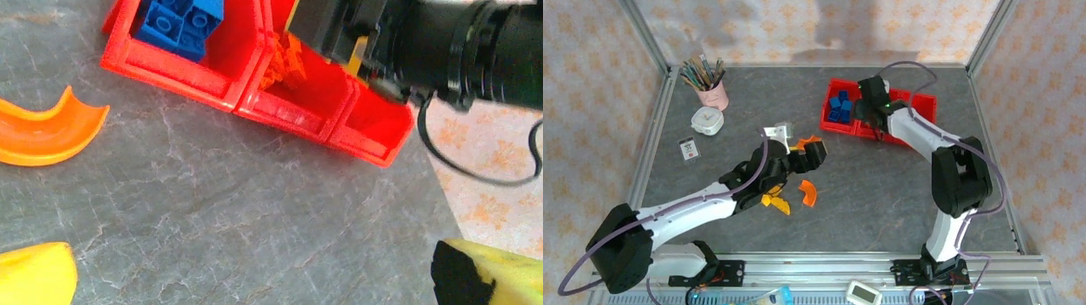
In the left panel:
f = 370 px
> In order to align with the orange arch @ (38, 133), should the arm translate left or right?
Left.
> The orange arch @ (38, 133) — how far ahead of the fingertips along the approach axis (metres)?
0.136 m from the fingertips.
